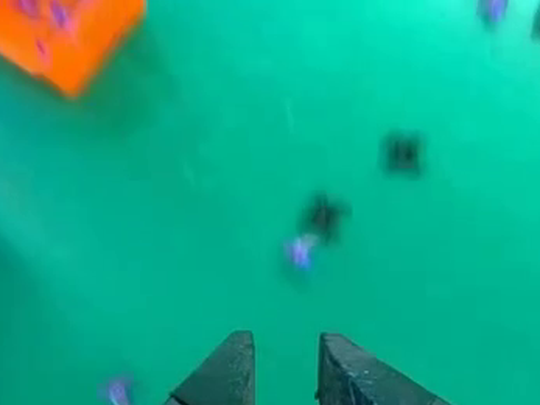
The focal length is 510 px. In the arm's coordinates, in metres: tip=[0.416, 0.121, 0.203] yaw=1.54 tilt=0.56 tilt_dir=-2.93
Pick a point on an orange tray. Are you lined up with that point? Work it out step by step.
Orange tray: at (56, 35)
Where the gripper would land: (315, 367)
Error right in the image: about -0.155 m
Error up in the image: about 0.201 m
Image right, in the arm's axes = (cos(yaw), sin(yaw)) = (cos(1.54), sin(1.54)) = (0.031, 1.000)
Image up, in the arm's axes = (-sin(yaw), cos(yaw)) = (-1.000, 0.031)
Move = error right * image right + error up * image up = -0.155 * (0.031, 1.000) + 0.201 * (-1.000, 0.031) = (-0.206, -0.149) m
Goal = tip + move = (0.416, 0.121) + (-0.206, -0.149) = (0.210, -0.028) m
Length of the move = sqrt((-0.206)^2 + (-0.149)^2) = 0.254 m
Lined up (within 0.02 m)? 0.254 >= 0.02, so no
